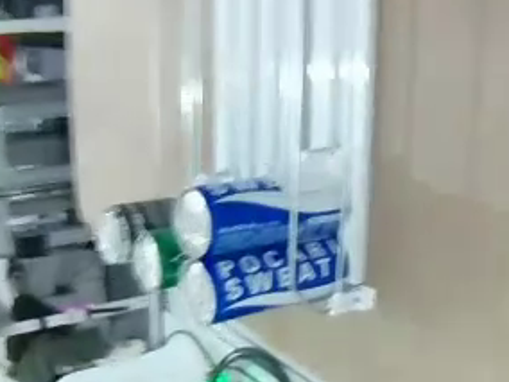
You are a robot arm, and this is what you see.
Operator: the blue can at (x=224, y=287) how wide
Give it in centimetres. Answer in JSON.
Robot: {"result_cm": 4.5}
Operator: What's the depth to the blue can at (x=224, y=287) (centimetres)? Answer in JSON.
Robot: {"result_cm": 46.7}
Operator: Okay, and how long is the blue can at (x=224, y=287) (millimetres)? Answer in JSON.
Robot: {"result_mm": 130}
